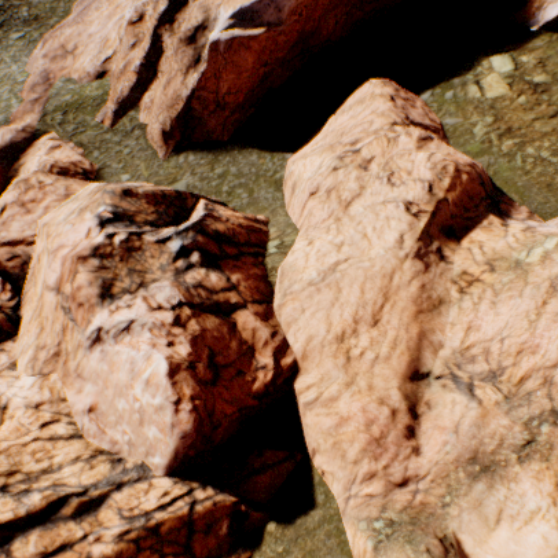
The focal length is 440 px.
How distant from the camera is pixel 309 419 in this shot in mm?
16568

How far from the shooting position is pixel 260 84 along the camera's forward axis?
32.3 m

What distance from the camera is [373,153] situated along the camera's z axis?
75.1ft

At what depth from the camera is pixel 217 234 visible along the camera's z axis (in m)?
21.3

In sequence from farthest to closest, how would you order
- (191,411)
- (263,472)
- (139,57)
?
(139,57)
(263,472)
(191,411)

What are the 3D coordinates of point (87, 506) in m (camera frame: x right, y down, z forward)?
(-6.40, 7.70, 14.62)

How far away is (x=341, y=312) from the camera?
17883 mm

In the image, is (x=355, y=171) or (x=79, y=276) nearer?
(x=79, y=276)

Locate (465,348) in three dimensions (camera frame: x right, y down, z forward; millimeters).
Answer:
(7101, 2656, 15899)

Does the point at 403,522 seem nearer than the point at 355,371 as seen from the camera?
Yes

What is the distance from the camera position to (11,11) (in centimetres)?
5518

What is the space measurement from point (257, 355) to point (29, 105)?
34.1 metres

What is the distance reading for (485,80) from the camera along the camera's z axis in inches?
1132

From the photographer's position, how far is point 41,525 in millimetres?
13772

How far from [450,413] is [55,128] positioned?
120 ft

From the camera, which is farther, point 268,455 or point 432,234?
point 432,234

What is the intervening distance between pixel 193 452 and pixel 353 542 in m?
6.41

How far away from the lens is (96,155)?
1384 inches

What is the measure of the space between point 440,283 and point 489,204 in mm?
5096

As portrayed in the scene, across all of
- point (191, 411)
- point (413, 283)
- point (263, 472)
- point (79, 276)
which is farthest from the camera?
point (79, 276)

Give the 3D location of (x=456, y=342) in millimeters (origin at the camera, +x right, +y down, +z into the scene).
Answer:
(6943, 2505, 16314)

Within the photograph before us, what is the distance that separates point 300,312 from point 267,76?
2036cm

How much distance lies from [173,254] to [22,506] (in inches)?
419
